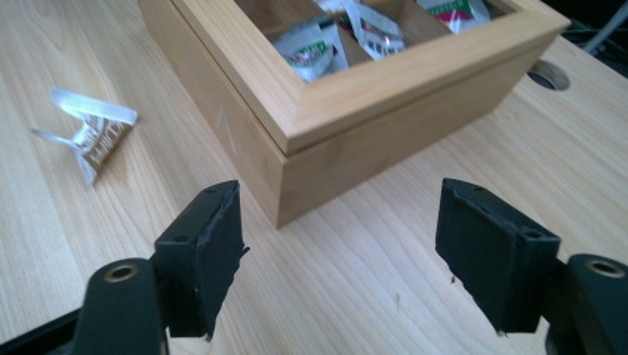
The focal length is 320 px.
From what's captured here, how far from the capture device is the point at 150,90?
0.811ft

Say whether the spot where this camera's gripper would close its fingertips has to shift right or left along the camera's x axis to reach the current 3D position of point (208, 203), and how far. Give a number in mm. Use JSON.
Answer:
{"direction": "left", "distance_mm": 36}

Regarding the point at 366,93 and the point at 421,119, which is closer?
the point at 366,93

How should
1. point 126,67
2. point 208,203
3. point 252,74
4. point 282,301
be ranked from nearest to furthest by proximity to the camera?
1. point 208,203
2. point 252,74
3. point 282,301
4. point 126,67

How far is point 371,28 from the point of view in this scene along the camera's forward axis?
20.8cm

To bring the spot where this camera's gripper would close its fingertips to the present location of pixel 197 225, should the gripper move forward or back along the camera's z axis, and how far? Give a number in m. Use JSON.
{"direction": "back", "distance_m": 0.039}

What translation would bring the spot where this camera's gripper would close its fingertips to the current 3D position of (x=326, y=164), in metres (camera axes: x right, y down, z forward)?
(-0.002, -0.013, 0.056)

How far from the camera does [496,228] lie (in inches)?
2.88

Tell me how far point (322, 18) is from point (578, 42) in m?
2.069

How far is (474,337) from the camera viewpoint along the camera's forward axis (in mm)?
184

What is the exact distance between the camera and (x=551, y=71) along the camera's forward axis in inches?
13.35

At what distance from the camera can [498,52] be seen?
187 mm

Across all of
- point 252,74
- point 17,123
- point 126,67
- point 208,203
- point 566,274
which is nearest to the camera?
point 566,274

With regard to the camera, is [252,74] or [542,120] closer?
[252,74]

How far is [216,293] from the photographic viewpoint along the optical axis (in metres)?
0.077

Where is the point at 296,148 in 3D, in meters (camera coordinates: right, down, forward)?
(-0.007, -0.012, 0.137)

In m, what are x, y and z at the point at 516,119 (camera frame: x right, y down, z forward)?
(0.184, -0.053, 0.290)

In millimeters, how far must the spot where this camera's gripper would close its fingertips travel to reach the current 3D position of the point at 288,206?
74

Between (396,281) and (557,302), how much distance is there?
137 mm

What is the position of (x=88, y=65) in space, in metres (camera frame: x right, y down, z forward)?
(-0.178, -0.088, 0.252)

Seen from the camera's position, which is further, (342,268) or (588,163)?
(588,163)

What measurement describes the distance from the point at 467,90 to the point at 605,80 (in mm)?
257

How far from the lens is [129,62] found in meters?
0.259

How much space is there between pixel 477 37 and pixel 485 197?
14.7cm

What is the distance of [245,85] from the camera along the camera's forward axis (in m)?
0.141

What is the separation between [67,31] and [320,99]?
0.261 metres

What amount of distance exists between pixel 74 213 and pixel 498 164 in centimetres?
30.0
